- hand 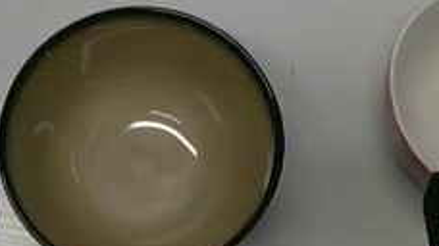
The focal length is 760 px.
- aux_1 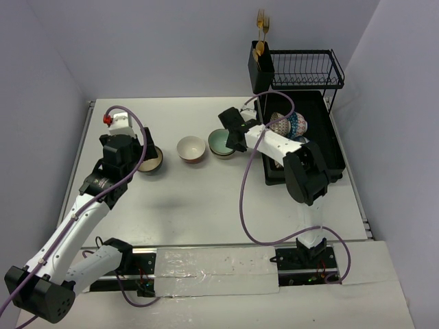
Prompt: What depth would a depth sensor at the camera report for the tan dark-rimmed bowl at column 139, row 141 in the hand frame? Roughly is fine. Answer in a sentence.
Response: It's 38 cm away.

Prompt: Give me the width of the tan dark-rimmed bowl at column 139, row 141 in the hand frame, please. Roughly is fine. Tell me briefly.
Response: Around 12 cm, I'd say.

